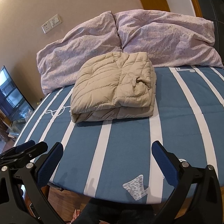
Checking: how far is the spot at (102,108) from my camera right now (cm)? around 27cm
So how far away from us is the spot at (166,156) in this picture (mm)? around 78mm
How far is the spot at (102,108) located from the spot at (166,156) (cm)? around 21cm
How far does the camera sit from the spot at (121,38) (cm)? around 48cm
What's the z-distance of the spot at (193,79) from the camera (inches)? around 13in
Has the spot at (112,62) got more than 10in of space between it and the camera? yep
